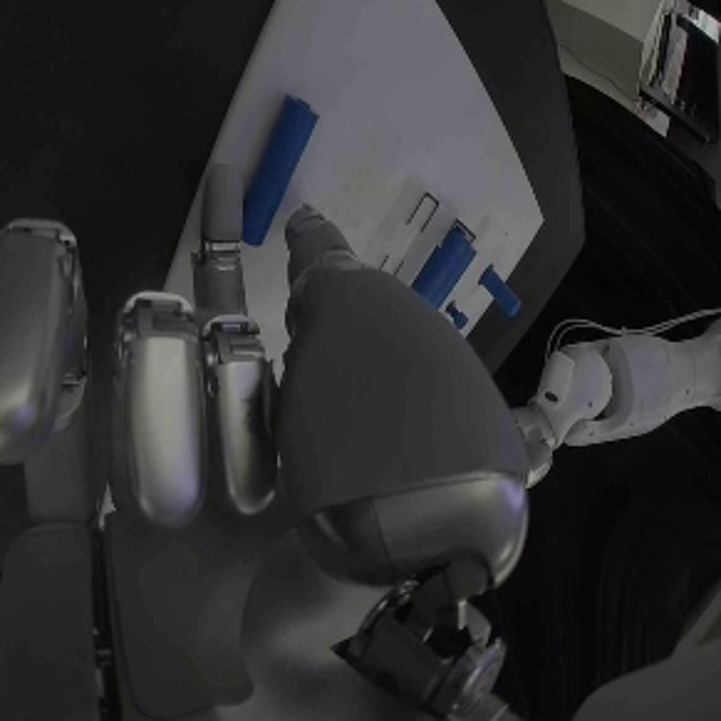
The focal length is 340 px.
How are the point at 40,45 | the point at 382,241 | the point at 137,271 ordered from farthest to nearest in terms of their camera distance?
the point at 382,241 → the point at 137,271 → the point at 40,45

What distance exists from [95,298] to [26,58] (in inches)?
3.42

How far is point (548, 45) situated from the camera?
0.202m

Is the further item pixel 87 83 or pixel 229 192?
pixel 229 192

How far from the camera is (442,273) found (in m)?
0.220

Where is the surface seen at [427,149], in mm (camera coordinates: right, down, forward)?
(43, -95, 180)

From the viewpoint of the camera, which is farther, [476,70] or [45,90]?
[476,70]

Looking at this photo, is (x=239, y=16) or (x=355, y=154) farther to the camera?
(x=355, y=154)

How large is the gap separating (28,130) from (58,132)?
0.037ft

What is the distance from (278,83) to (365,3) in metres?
0.048

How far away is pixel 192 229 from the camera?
0.400 feet

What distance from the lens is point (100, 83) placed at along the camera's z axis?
0.222ft

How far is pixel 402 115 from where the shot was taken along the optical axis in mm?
153

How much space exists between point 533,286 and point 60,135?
0.626 meters

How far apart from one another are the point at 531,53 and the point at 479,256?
144mm

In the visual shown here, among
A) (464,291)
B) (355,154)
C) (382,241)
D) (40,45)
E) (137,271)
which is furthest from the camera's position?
(464,291)

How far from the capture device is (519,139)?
244 millimetres

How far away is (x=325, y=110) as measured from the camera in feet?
0.411

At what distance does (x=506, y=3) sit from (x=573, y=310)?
4.133 ft

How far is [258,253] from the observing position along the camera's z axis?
0.151 meters

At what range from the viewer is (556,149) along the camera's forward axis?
30.6 centimetres

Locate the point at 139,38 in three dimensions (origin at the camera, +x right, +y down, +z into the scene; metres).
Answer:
(-0.066, -0.080, 0.067)

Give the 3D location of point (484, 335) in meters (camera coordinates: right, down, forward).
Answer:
(0.189, -0.025, 0.505)
